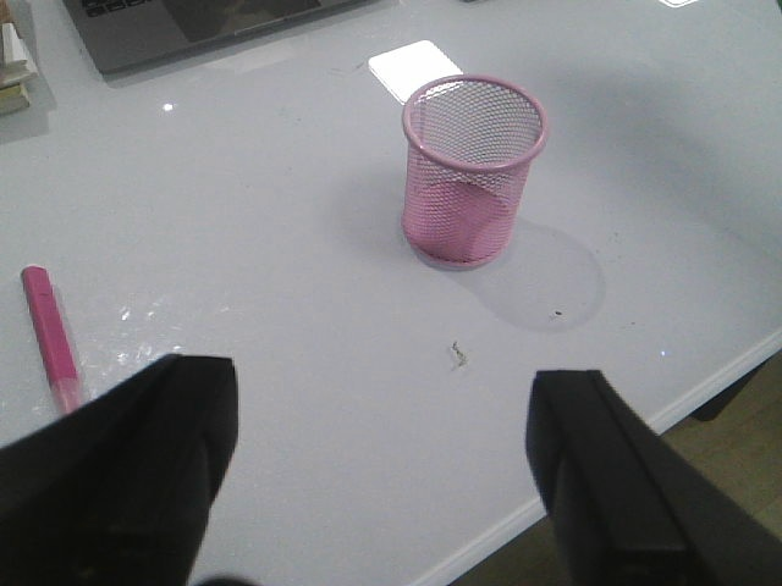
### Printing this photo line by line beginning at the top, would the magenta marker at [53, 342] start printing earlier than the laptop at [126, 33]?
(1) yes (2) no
2

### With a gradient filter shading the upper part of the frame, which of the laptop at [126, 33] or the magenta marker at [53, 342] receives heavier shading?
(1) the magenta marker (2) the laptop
2

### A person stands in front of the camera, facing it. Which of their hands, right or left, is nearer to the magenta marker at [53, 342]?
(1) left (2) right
2

